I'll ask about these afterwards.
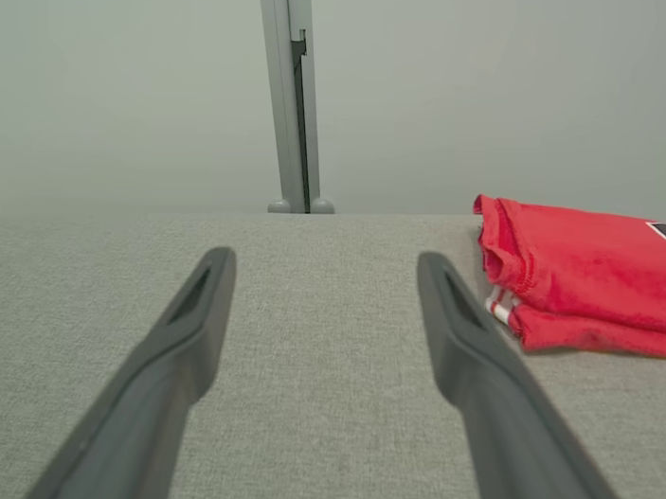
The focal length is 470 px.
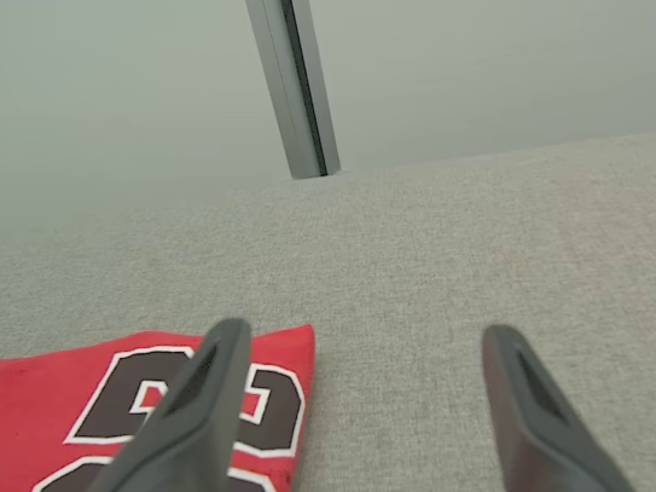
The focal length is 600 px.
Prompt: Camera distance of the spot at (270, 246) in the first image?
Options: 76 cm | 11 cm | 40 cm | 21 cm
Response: 40 cm

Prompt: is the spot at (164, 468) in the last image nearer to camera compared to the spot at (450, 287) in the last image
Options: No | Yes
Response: Yes

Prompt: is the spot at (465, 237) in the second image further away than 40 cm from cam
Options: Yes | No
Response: No

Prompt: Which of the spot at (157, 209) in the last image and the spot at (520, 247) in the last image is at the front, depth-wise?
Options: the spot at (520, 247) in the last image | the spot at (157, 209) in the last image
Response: the spot at (520, 247) in the last image

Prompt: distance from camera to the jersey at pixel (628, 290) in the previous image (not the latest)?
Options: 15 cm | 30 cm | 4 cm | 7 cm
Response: 30 cm

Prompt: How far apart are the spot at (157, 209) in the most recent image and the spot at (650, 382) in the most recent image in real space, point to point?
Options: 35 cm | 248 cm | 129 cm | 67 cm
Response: 35 cm

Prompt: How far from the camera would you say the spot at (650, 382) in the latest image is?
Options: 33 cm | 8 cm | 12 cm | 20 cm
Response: 20 cm

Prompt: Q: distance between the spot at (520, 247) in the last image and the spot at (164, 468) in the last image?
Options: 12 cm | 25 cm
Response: 25 cm

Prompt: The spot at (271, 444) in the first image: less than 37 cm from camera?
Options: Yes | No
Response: Yes

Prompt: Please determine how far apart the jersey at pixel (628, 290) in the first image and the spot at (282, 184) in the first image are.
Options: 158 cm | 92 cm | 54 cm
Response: 54 cm

